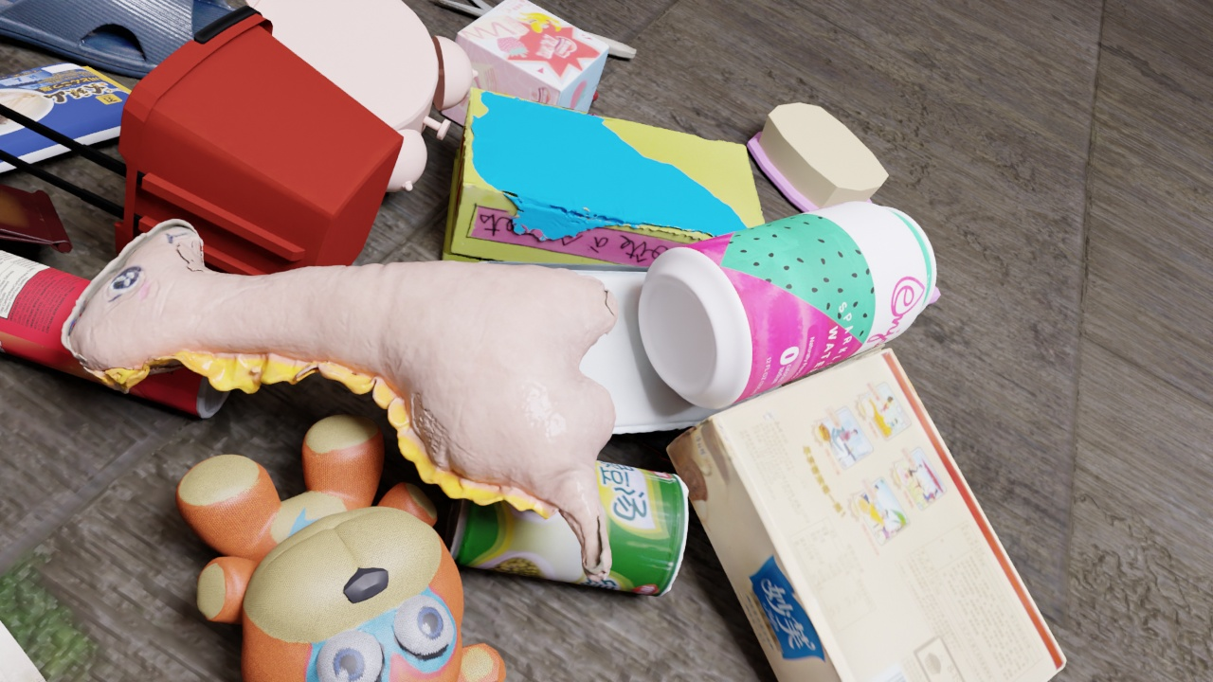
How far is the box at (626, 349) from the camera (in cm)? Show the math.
Opposite edges: (586, 265), (668, 431)
True size: about 11.3 cm
Size in pixels = sqrt((668 - 586)^2 + (431 - 265)^2) = 185 px
Focal length: about 870 px
Depth = focal length * true size / size in pixels = 870 * 11.3 / 185 = 53.1 cm
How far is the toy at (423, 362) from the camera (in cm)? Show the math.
Opposite edges: (62, 327), (609, 547)
True size: about 27.3 cm
Size in pixels = sqrt((609 - 62)^2 + (547 - 327)^2) = 590 px
Depth = focal length * true size / size in pixels = 870 * 27.3 / 590 = 40.3 cm
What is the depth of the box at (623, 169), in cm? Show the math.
Opposite edges: (452, 173), (763, 218)
True size: about 23.1 cm
Size in pixels = sqrt((763 - 452)^2 + (218 - 173)^2) = 314 px
Depth = focal length * true size / size in pixels = 870 * 23.1 / 314 = 64.0 cm
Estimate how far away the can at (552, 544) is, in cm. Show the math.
Opposite edges: (459, 503), (686, 540)
True size: about 12.3 cm
Size in pixels = sqrt((686 - 459)^2 + (540 - 503)^2) = 230 px
Depth = focal length * true size / size in pixels = 870 * 12.3 / 230 = 46.5 cm
